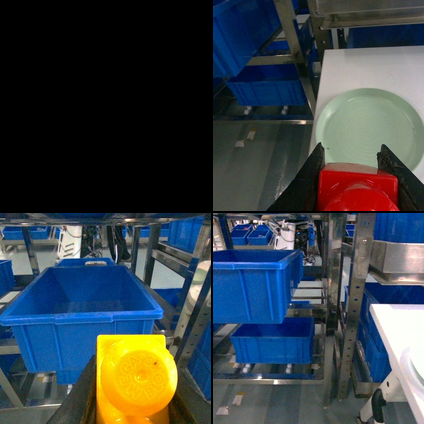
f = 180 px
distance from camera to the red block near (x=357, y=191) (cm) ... 5.9
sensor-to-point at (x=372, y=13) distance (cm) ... 37.1
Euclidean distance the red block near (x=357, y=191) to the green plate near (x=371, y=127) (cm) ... 25.8
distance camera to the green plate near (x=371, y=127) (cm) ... 30.4
